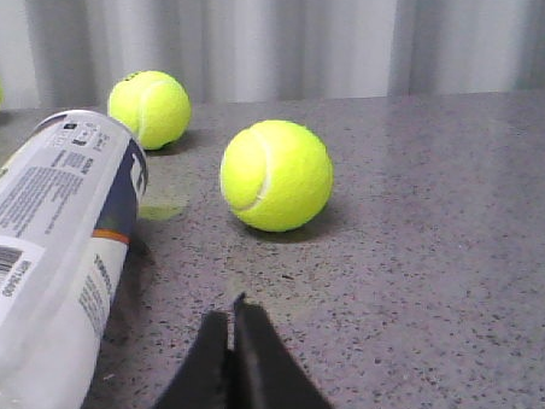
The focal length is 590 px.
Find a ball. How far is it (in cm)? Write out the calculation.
Location: (276, 175)
Edges: (220, 176), (333, 176)
Apparent size = 333 - 220 = 113 px
Actual size: about 6.6 cm
Depth = focal length * actual size / apparent size = 590 * 6.6 / 113 = 34.5 cm
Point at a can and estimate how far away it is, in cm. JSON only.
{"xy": [12, 290], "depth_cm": 18.7}
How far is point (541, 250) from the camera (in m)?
0.330
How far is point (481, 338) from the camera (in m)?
0.261
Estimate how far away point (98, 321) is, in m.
0.214
